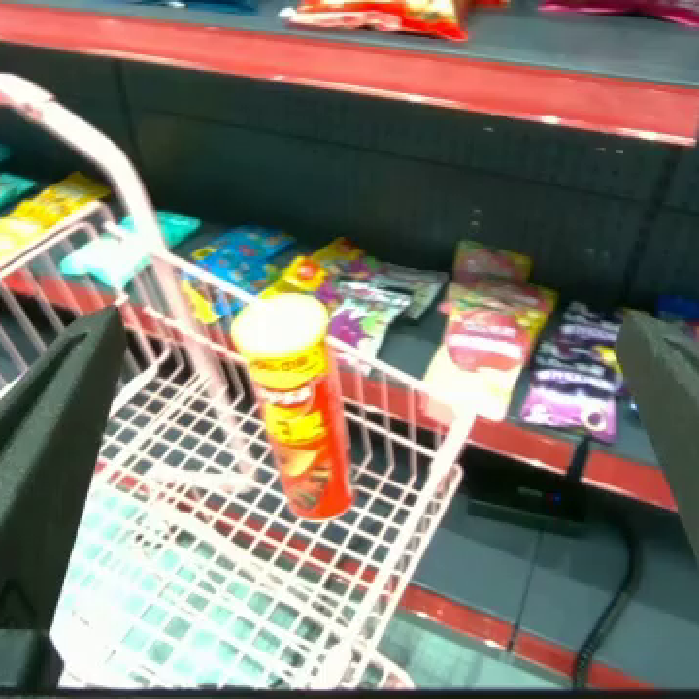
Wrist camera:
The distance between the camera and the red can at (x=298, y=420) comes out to eighteen inches.
